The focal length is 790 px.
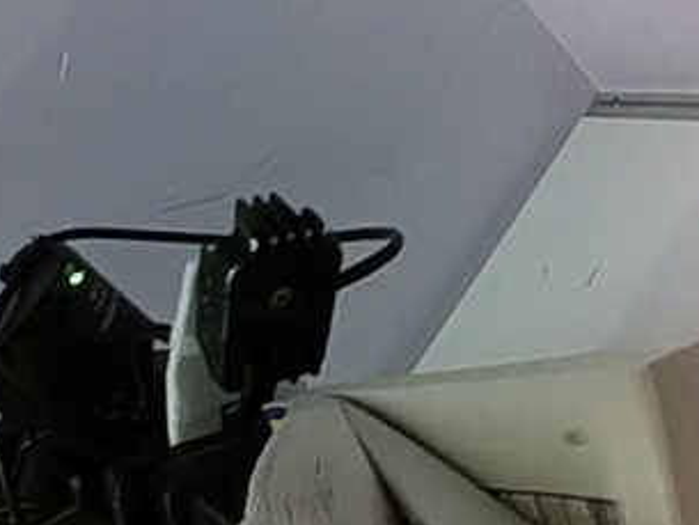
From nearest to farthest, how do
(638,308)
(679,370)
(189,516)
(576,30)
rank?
(679,370) → (189,516) → (638,308) → (576,30)

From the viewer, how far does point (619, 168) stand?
29.74 inches

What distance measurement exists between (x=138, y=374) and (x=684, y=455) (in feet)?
0.772

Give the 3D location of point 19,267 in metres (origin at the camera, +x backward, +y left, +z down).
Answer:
(-0.294, 0.130, 0.002)

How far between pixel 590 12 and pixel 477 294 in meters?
0.318

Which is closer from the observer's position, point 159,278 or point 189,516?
point 189,516

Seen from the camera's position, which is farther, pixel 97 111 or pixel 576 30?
pixel 576 30

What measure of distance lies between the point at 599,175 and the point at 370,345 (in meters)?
0.292

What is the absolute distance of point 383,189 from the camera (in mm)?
792

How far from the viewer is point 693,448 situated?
0.102 meters

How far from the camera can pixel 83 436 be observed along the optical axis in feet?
0.961

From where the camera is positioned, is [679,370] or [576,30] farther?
[576,30]

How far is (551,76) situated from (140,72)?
457mm

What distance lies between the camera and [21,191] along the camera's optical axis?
2.113 feet

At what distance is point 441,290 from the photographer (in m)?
0.836

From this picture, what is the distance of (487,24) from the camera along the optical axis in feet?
2.687

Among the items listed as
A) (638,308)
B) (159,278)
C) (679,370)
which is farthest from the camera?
(159,278)

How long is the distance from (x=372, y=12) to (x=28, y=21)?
33.3 centimetres

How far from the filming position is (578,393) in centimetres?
11.1

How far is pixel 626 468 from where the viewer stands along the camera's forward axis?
106 millimetres

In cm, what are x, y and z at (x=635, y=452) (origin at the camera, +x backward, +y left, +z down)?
(-10.5, -4.0, 2.7)

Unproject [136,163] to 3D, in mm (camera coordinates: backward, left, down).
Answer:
(-684, 190, -88)
